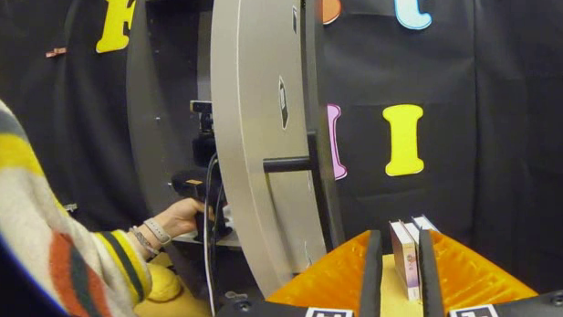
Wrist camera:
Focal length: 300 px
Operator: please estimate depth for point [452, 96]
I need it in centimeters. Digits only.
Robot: 91.5
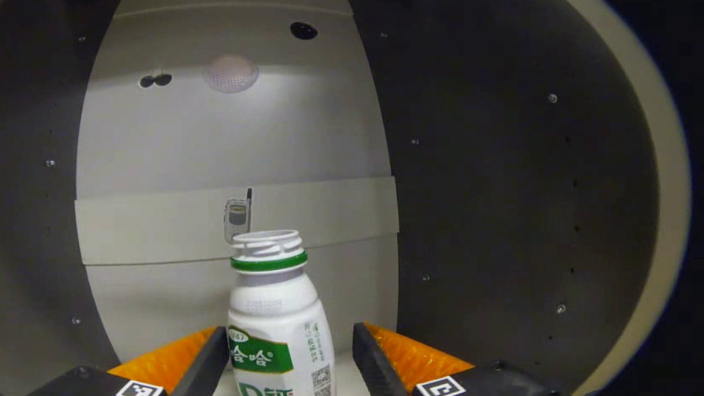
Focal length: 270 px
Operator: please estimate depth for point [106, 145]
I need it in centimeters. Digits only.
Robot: 19.0
